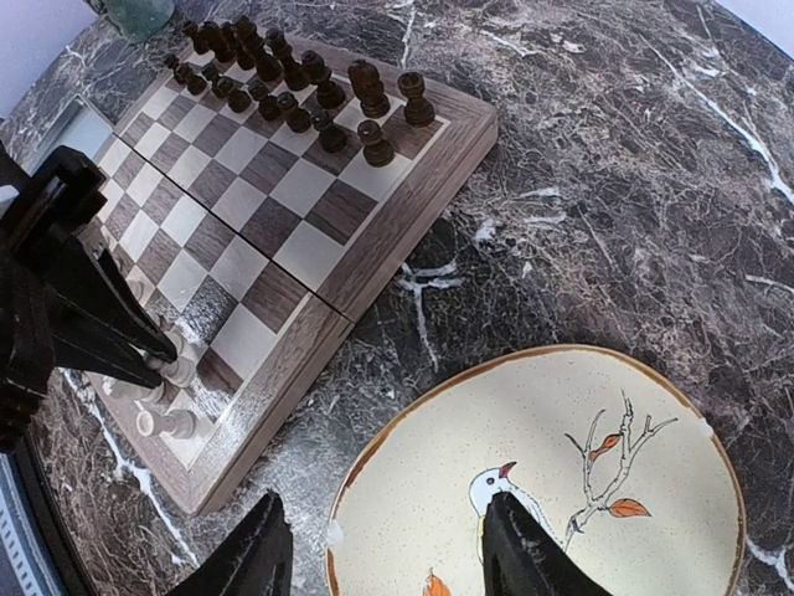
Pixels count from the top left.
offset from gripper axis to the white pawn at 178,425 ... 111 mm to the left and 60 mm down
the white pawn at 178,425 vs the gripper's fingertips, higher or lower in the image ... higher
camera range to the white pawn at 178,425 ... 201 mm
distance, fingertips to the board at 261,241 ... 173 mm
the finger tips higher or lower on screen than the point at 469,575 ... higher
